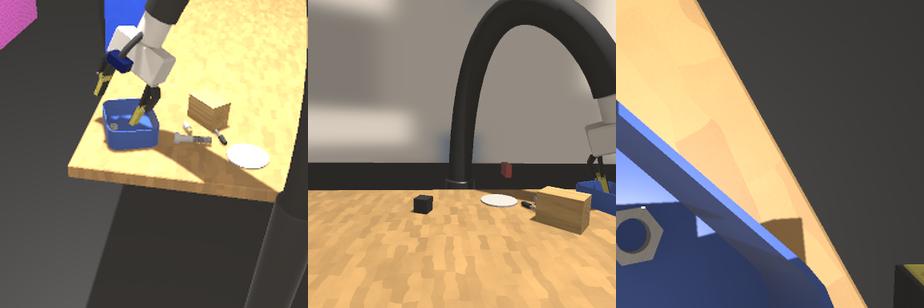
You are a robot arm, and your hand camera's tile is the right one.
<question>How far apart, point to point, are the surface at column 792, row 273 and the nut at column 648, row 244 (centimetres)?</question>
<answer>4.4 cm</answer>
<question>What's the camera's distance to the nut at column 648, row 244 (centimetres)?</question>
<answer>14.4 cm</answer>
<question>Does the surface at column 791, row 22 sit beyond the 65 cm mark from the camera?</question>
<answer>Yes</answer>
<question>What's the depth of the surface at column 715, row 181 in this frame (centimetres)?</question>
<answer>16.6 cm</answer>
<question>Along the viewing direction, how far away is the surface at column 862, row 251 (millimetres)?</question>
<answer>923 mm</answer>
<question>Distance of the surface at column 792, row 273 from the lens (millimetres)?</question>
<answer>133 mm</answer>
